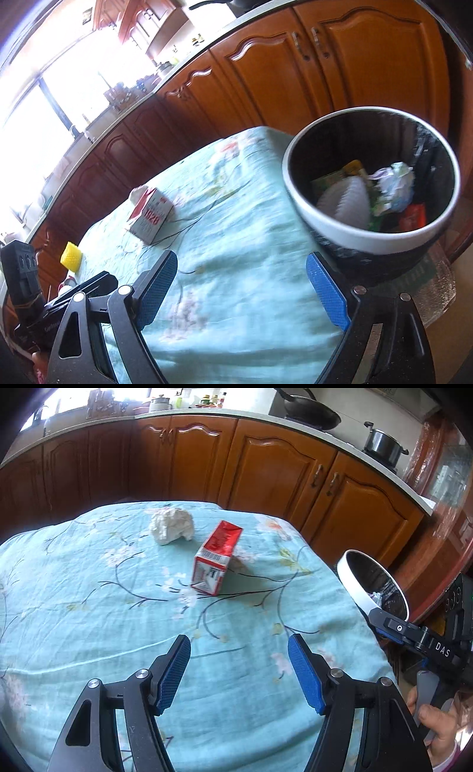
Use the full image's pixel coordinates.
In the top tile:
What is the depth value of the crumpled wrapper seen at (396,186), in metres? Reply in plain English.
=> The camera sees the crumpled wrapper seen at (396,186) at a depth of 0.135 metres.
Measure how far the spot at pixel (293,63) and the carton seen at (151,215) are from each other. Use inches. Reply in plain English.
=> The distance of the spot at pixel (293,63) from the carton seen at (151,215) is about 24.9 inches.
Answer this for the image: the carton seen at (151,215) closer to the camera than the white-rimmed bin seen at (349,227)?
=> Nope.
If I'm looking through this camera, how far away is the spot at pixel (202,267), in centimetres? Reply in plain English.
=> From where the picture was taken, the spot at pixel (202,267) is about 17.9 centimetres away.
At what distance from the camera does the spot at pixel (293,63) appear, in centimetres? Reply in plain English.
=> Along the camera's viewing axis, the spot at pixel (293,63) is 47.5 centimetres out.
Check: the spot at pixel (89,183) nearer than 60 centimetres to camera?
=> Nope.
